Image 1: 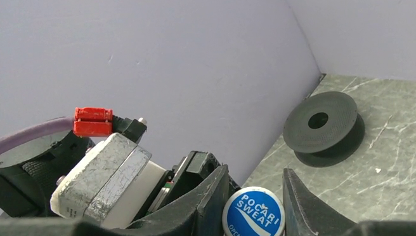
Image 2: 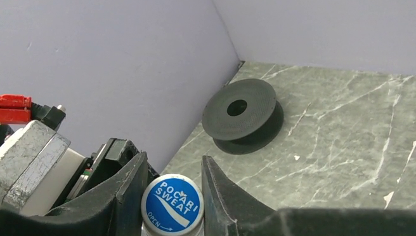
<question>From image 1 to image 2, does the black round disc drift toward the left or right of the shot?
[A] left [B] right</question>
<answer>[A]</answer>
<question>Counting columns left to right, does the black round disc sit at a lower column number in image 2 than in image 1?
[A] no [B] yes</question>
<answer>[B]</answer>
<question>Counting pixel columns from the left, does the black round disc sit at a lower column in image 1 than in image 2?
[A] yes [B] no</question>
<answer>[B]</answer>
